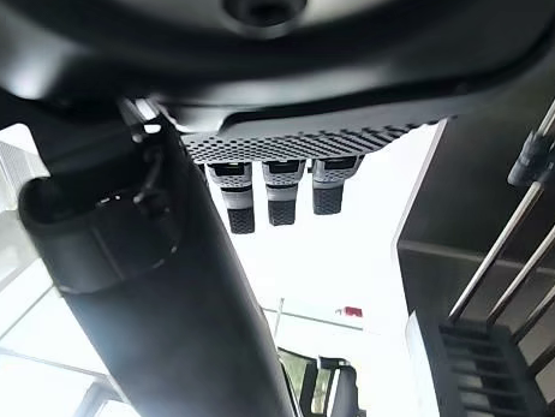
(1) What's the distance from my viewpoint to the spot at pixel <113, 71>?
A: 7 cm B: 5 cm C: 10 cm D: 3 cm
Solution: B: 5 cm
(2) please estimate depth for the spot at pixel <192, 391>
A: 4 cm B: 8 cm
Solution: B: 8 cm
(3) depth of the spot at pixel <73, 202>
A: 6 cm B: 11 cm C: 4 cm D: 2 cm
Solution: A: 6 cm
(4) Who is nearer to the camera, the spot at pixel <233, 156> or the spot at pixel <95, 227>?
A: the spot at pixel <95, 227> B: the spot at pixel <233, 156>
Solution: A: the spot at pixel <95, 227>
(5) I'd like to know the distance between the spot at pixel <73, 202> and the spot at pixel <192, 391>.
A: 2 cm B: 5 cm C: 3 cm D: 7 cm
Solution: B: 5 cm
